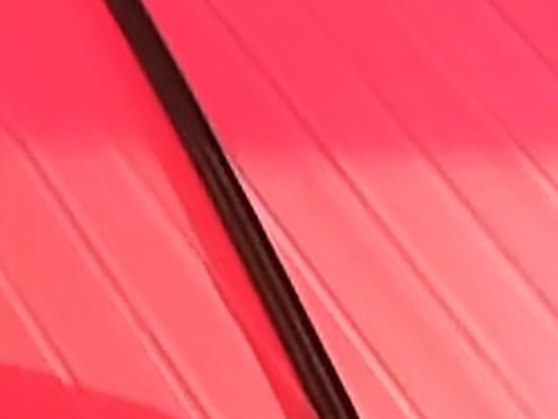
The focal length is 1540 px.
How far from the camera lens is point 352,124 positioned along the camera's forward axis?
1.763ft

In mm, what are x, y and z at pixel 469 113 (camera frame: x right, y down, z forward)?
(67, -34, 542)

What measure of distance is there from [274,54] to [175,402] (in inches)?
5.40

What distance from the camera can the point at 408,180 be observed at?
20.62 inches

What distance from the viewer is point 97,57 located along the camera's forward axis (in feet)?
1.820

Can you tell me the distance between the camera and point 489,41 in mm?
558

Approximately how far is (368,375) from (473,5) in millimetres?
156

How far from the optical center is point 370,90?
54.5cm

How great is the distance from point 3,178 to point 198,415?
0.116 m

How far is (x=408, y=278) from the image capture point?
0.504 m

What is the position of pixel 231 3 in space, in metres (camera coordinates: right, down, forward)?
(-0.017, -0.075, 0.560)

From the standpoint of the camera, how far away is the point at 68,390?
19.16 inches

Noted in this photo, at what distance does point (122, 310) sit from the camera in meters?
0.500

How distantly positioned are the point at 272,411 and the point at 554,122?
0.486ft

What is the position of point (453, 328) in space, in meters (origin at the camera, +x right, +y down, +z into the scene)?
(0.056, 0.038, 0.495)

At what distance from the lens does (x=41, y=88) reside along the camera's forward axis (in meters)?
0.551

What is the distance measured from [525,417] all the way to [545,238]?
0.065 metres
